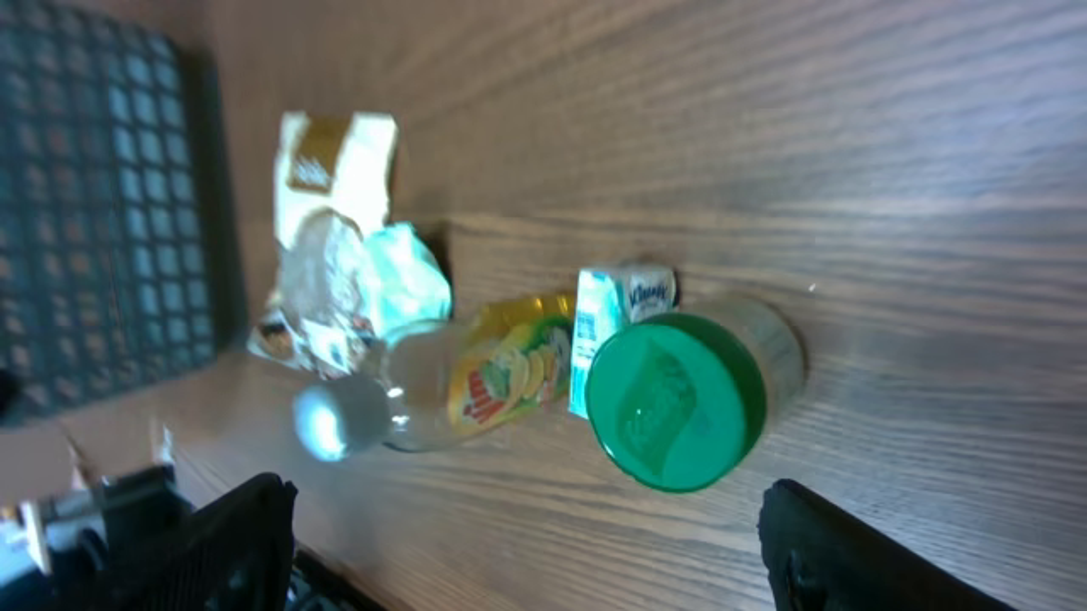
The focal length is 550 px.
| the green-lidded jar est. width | 0.059 metres |
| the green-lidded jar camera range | 0.196 metres |
